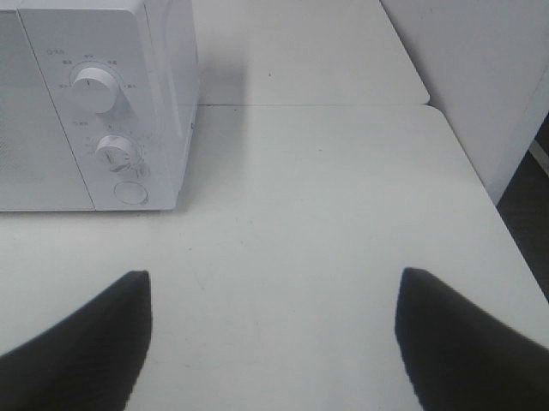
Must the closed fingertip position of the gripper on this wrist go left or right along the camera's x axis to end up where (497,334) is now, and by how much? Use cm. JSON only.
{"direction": "right", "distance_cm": 4.3}

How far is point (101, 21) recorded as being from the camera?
0.355 metres

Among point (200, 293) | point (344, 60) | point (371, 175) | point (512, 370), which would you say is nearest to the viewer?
point (512, 370)

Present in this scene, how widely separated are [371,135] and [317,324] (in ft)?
1.082

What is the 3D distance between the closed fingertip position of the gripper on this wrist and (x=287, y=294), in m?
0.338

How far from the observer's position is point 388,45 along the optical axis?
34.09 inches

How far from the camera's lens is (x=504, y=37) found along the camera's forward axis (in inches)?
20.74

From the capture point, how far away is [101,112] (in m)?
0.393

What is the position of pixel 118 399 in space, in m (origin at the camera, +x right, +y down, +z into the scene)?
(-0.035, 0.048, 0.097)

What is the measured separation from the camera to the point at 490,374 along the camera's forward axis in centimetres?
7.6

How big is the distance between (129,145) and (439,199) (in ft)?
1.261

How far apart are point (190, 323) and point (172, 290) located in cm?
4.3

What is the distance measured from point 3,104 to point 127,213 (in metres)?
0.180

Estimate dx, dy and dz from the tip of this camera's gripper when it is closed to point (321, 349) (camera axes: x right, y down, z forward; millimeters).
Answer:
(44, 121, 286)

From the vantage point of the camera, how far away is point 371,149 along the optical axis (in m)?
0.628

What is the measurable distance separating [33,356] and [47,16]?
35.3cm

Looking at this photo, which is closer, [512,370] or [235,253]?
[512,370]

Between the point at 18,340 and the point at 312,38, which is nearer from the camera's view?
the point at 18,340

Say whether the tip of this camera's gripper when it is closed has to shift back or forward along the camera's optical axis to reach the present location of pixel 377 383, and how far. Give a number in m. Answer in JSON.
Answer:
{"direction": "forward", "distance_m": 0.266}

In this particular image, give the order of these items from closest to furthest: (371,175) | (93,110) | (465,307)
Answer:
(465,307), (93,110), (371,175)

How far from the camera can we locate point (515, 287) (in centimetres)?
46.2

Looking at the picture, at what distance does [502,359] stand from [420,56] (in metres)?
0.812

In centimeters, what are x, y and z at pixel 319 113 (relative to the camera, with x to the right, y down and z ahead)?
(7.4, -12.2, 69.2)

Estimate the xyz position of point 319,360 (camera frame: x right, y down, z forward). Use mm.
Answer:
(42, 160, 399)

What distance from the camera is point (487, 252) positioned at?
1.626ft

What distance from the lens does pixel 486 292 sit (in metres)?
0.457
